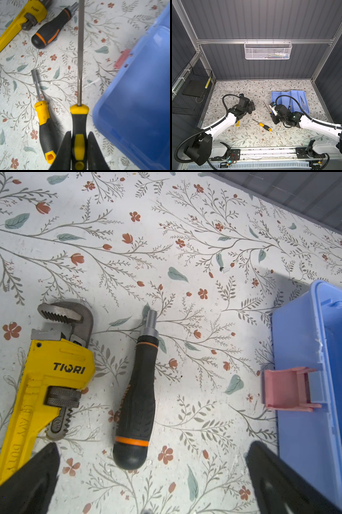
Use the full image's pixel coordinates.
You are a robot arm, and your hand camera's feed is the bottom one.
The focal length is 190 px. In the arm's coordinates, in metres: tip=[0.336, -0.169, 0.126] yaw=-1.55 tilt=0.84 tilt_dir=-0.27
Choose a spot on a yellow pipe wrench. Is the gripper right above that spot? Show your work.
Yellow pipe wrench: pixel (45, 390)
Spot straight below the gripper: (123, 436)
Error right in the image ≈ -0.069 m
Error up in the image ≈ 0.035 m
Image right, in the arm's axes = (cos(yaw), sin(yaw)) = (cos(-1.55), sin(-1.55)) = (0.021, -1.000)
Image up, in the arm's axes = (-sin(yaw), cos(yaw)) = (1.000, 0.021)
Move = error right * image right + error up * image up = -0.069 * (0.021, -1.000) + 0.035 * (1.000, 0.021) = (0.034, 0.070) m
Goal = tip + move = (0.336, -0.169) + (0.034, 0.070) = (0.370, -0.099) m
Distance to move = sqrt(0.034^2 + 0.070^2) = 0.078 m
Lined up (within 0.02 m)? 0.078 >= 0.02, so no
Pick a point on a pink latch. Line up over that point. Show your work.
Pink latch: pixel (285, 389)
Spot straight below the gripper: (123, 436)
Error right in the image ≈ 0.202 m
Error up in the image ≈ 0.042 m
Image right, in the arm's axes = (cos(yaw), sin(yaw)) = (cos(-1.55), sin(-1.55)) = (0.021, -1.000)
Image up, in the arm's axes = (-sin(yaw), cos(yaw)) = (1.000, 0.021)
Move = error right * image right + error up * image up = 0.202 * (0.021, -1.000) + 0.042 * (1.000, 0.021) = (0.046, -0.201) m
Goal = tip + move = (0.336, -0.169) + (0.046, -0.201) = (0.382, -0.370) m
Distance to move = sqrt(0.046^2 + (-0.201)^2) = 0.206 m
Already lined up (within 0.02 m)? 0.206 >= 0.02, so no
